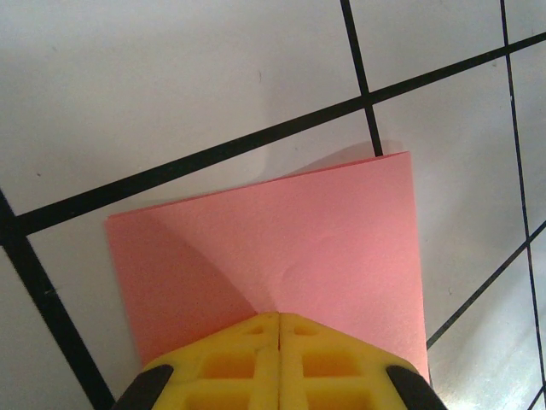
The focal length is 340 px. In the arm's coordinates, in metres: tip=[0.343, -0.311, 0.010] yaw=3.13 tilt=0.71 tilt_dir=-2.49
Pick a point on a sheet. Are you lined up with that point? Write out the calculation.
Sheet: pixel (324, 248)
Going straight down, the gripper lands at: (274, 328)
Error right in the picture ~ 0.016 m
Error up in the picture ~ 0.022 m
Picture right, in the arm's axes = (cos(yaw), sin(yaw)) = (cos(3.13), sin(3.13)) = (-1.000, 0.012)
Picture up, in the arm's axes = (-sin(yaw), cos(yaw)) = (-0.012, -1.000)
Move = error right * picture right + error up * picture up = 0.016 * (-1.000, 0.012) + 0.022 * (-0.012, -1.000) = (-0.016, -0.022) m
Goal = tip + move = (0.343, -0.311) + (-0.016, -0.022) = (0.327, -0.333) m
Distance to move = sqrt((-0.016)**2 + (-0.022)**2) = 0.027 m
Lined up (within 0.02 m)? 0.027 >= 0.02, so no
